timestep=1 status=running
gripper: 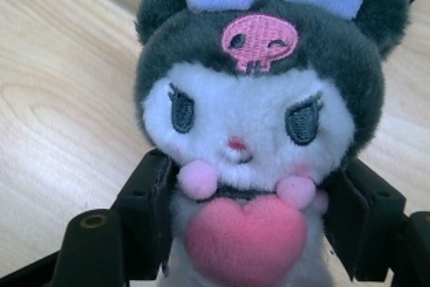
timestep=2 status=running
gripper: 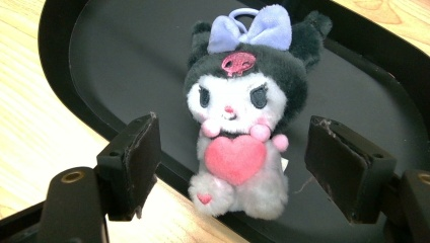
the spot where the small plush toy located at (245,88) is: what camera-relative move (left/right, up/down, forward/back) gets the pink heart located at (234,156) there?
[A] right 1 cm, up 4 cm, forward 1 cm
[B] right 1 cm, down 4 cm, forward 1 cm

A

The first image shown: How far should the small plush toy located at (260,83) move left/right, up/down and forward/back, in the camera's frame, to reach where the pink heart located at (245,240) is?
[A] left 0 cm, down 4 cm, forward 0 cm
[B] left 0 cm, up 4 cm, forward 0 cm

A

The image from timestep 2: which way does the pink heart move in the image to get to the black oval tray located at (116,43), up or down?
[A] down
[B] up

B

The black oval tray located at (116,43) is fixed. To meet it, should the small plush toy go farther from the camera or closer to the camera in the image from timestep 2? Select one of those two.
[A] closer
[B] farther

B

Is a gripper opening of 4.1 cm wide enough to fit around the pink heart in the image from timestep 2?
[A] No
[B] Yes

B

